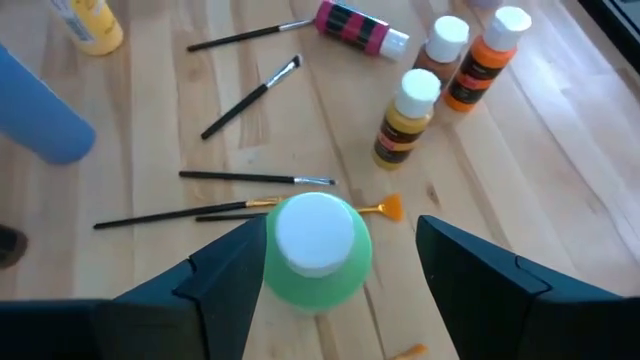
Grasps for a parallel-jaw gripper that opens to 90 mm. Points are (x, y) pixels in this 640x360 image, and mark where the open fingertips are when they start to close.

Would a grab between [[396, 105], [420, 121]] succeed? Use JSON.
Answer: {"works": false, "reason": "too_narrow"}

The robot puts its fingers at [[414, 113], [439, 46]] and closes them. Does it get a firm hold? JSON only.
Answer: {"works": false, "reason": "finger_hits_object"}

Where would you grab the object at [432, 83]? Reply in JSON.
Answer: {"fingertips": [[374, 100], [442, 127]]}

